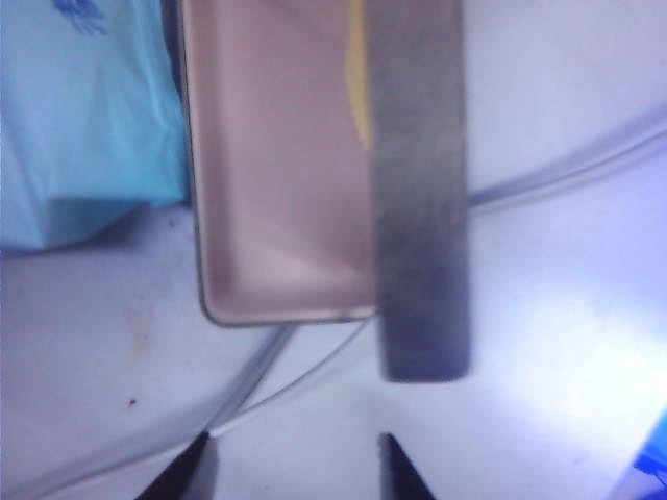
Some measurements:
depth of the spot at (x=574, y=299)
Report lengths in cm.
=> 16.8
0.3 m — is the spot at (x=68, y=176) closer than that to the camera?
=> Yes
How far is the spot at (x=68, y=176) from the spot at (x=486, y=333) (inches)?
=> 5.5
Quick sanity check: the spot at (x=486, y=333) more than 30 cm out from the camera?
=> No
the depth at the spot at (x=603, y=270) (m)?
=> 0.166
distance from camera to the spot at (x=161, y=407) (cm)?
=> 17.6
